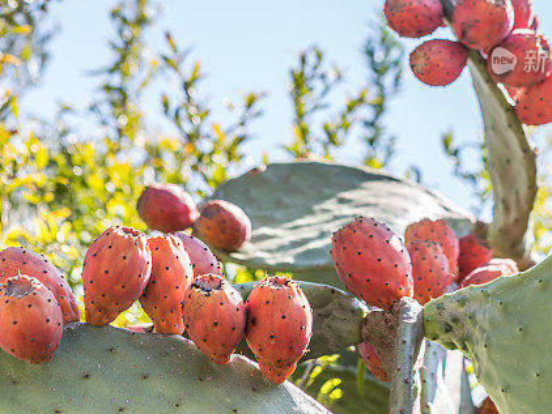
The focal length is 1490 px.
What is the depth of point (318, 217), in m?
1.358
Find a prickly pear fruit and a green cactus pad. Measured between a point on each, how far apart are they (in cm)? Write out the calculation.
Prickly pear fruit: pixel (277, 325), depth ~ 92.9 cm
Green cactus pad: pixel (319, 212), depth ~ 136.8 cm
Gap in the image plane ~ 3.2 cm
Depth gap = 136.8 - 92.9 = 43.9 cm
Total distance = sqrt(gap in the image plane**2 + depth gap**2) = sqrt(3.2**2 + 43.9**2) = 44.0 cm
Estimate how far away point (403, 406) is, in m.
0.989
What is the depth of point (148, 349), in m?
0.927
